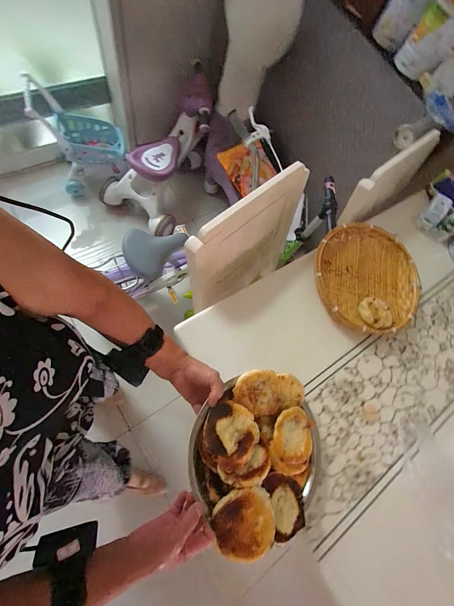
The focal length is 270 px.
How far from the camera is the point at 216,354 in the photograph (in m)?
0.625

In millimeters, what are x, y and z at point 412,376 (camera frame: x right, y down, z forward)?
(458, 181, 674)

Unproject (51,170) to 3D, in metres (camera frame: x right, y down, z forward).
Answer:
(-0.846, -0.639, 1.319)

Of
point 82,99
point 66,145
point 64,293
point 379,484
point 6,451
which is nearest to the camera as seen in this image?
point 6,451

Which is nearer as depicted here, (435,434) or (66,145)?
(435,434)

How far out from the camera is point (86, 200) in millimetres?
1390

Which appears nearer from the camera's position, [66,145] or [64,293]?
[64,293]

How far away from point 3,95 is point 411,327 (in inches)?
68.86

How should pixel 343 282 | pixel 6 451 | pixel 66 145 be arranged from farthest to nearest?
pixel 66 145, pixel 343 282, pixel 6 451

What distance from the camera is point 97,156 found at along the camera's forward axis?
1317mm

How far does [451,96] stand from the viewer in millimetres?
825

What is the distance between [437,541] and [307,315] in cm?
50.9

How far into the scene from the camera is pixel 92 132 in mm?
1261

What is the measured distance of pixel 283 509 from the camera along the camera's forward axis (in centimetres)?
47.1

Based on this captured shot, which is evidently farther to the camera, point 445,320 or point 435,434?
point 445,320

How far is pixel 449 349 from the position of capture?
0.720 meters

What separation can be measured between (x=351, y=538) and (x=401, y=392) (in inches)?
13.46

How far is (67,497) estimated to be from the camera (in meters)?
0.576

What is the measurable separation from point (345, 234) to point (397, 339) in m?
0.304

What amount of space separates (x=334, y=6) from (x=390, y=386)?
1217 millimetres

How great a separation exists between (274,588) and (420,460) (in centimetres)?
102.0

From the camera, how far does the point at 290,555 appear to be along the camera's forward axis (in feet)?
3.880

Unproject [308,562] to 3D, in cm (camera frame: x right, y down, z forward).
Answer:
(34.0, 108.6, 114.3)
